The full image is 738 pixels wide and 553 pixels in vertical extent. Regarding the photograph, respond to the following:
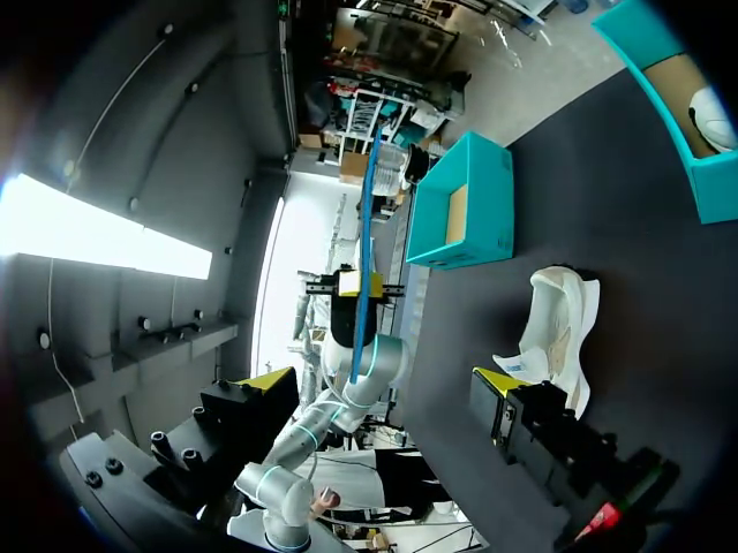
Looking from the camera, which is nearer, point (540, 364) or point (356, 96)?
point (540, 364)

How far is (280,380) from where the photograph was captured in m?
0.090

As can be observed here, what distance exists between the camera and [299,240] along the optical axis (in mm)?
4641

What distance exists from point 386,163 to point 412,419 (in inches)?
106.87

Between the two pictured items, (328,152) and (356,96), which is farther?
(328,152)

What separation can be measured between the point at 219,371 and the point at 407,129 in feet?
19.694

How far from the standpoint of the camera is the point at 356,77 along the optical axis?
227.3 centimetres

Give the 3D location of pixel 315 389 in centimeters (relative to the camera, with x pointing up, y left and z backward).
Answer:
(-89.5, 58.7, -184.4)

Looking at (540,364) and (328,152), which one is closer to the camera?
(540,364)

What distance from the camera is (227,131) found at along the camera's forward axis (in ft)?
8.966

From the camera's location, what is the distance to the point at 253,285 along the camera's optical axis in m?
4.450

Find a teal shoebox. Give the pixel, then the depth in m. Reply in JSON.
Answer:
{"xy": [468, 219], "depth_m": 0.464}

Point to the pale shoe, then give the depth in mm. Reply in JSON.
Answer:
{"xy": [559, 322], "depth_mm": 315}

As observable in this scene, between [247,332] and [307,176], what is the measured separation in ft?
11.646

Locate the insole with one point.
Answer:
(367, 197)

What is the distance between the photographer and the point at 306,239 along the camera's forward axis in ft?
15.302

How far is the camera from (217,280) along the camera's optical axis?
3.863 m

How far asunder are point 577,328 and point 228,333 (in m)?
4.988

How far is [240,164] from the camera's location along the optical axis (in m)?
3.625

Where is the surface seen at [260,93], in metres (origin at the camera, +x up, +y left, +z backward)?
(2.895, 1.906, -2.462)
